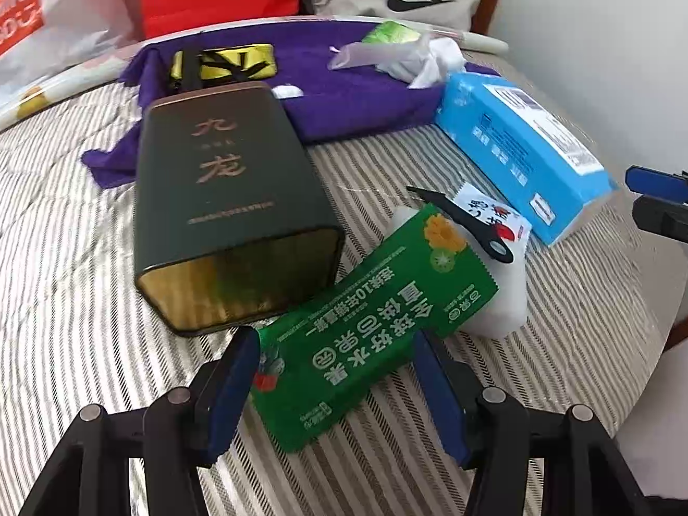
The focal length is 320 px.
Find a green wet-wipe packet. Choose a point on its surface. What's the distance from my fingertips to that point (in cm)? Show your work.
Where the fingertips would meet: at (335, 334), depth ≈ 13.1 cm
Green wet-wipe packet: at (325, 353), depth ≈ 13.5 cm
Forward = object depth - fingertip depth = 13.5 - 13.1 = 0.4 cm
Right of the fingertips ≈ -0.5 cm
Down from the fingertips ≈ 1.0 cm
Straight-line distance = √(forward² + right² + down²) = √(0.4² + (-0.5)² + 1.0²) = 1.2 cm
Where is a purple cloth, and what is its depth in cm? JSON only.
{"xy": [351, 101], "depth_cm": 21.6}
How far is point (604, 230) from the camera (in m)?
0.24
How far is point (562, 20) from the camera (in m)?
0.42
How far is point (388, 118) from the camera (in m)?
0.24
